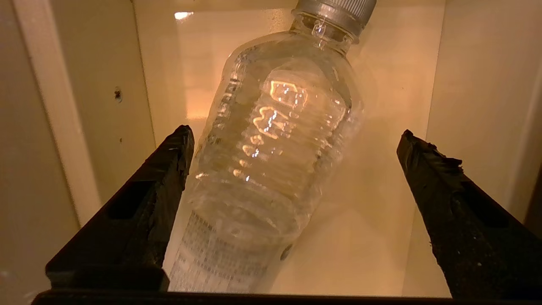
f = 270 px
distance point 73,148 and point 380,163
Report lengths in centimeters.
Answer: It's about 17cm.
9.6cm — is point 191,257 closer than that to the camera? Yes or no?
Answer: no
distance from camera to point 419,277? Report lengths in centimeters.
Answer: Approximately 20cm.
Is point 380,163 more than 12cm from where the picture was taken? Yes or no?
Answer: yes
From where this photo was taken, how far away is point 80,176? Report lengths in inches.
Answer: That's 4in.
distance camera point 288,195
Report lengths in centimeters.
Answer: Looks like 13cm.
